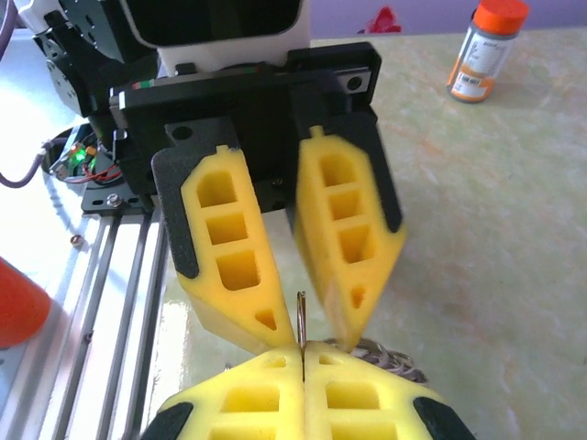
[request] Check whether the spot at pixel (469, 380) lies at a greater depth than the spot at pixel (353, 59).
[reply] yes
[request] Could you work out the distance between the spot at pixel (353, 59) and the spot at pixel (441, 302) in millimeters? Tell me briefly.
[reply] About 234 mm, straight-line.
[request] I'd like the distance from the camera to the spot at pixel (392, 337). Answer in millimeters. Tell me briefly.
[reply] About 283 mm.
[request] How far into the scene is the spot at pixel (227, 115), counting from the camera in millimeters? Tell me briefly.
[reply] About 118 mm from the camera.
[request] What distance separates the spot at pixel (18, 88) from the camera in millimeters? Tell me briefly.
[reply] The spot at pixel (18, 88) sits about 488 mm away.
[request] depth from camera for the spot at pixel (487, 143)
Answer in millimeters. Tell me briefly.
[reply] Roughly 415 mm from the viewpoint.
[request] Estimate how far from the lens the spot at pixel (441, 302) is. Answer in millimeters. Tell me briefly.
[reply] Close to 301 mm.
